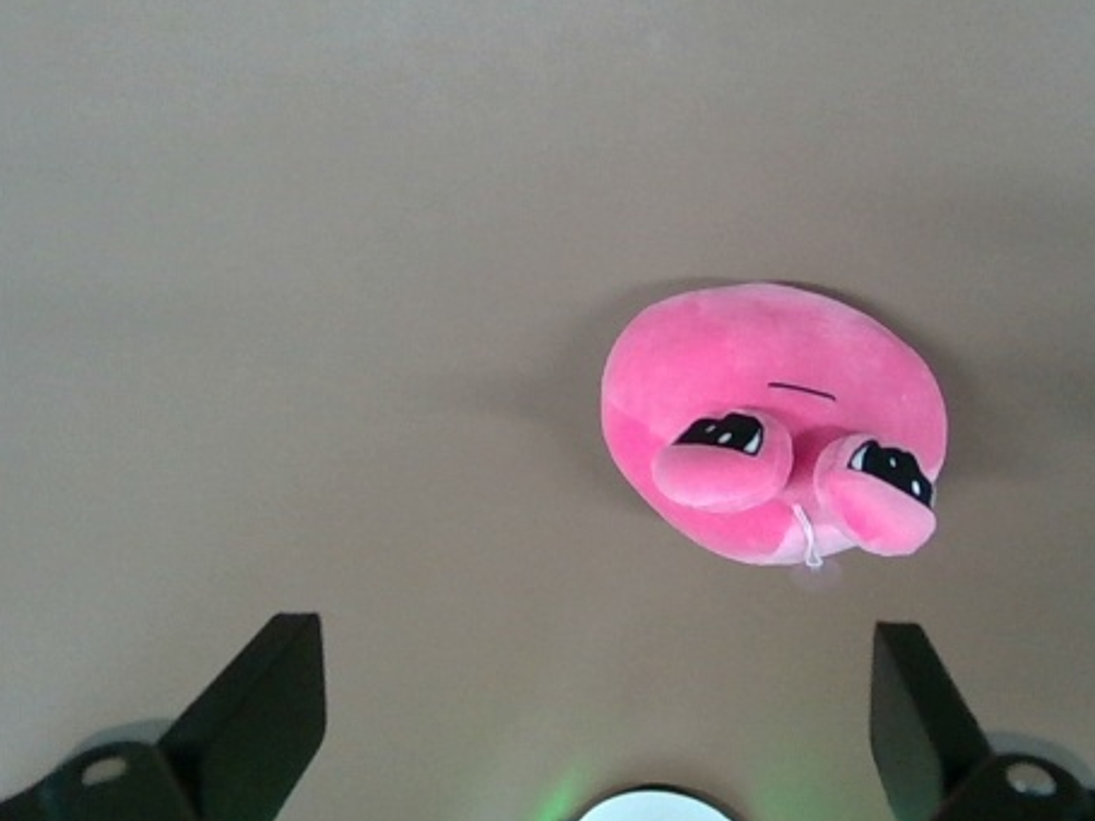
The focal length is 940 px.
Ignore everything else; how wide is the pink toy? Roughly 0.183 meters.
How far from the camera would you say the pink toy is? Close to 0.424 meters.
